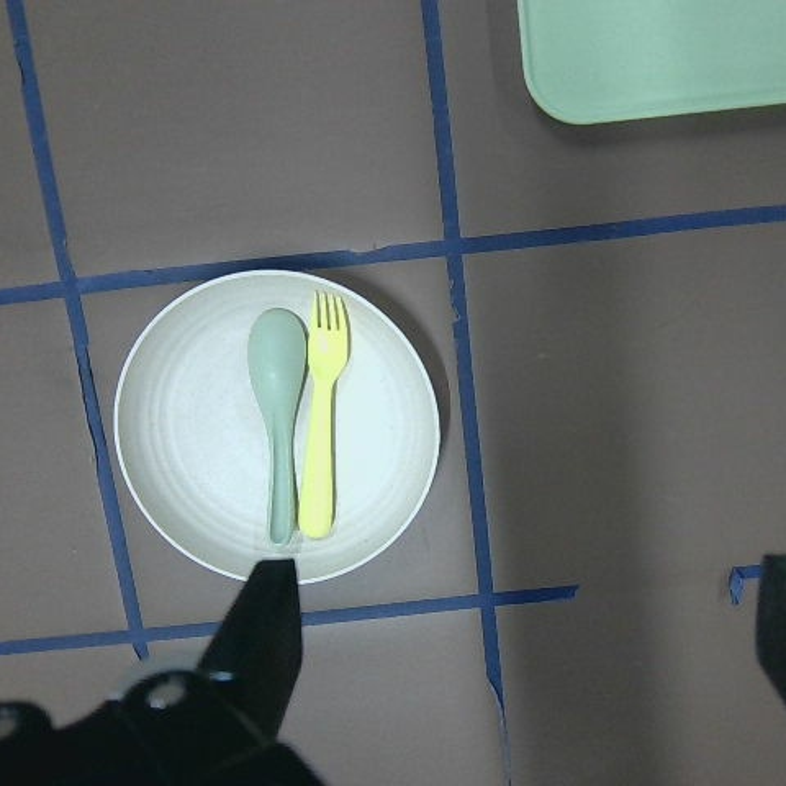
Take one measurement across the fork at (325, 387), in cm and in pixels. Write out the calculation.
True span ≈ 15.8 cm
Edge pixels: (317, 538), (331, 296)
Span in the image = √((331 − 317)² + (538 − 296)²) = 242 px
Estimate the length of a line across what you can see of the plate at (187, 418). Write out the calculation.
True span ≈ 20.3 cm
Edge pixels: (115, 426), (438, 426)
Span in the image = 438 − 115 = 323 px
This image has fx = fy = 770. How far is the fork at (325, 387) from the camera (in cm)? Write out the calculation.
Depth = focal length × true span ÷ span in the image = 770 × 15.8 ÷ 242 = 50.3 cm
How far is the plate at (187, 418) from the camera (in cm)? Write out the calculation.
Depth = focal length × true span ÷ span in the image = 770 × 20.3 ÷ 323 = 48.4 cm
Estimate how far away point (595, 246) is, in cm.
48.4
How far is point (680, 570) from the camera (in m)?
0.53
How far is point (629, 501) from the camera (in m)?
0.52
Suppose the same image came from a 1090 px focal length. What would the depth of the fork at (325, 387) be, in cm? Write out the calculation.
Depth = focal length × true span ÷ span in the image = 1090 × 15.8 ÷ 242 = 71.2 cm
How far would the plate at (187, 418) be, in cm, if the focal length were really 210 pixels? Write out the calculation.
Depth = focal length × true span ÷ span in the image = 210 × 20.3 ÷ 323 = 13.2 cm
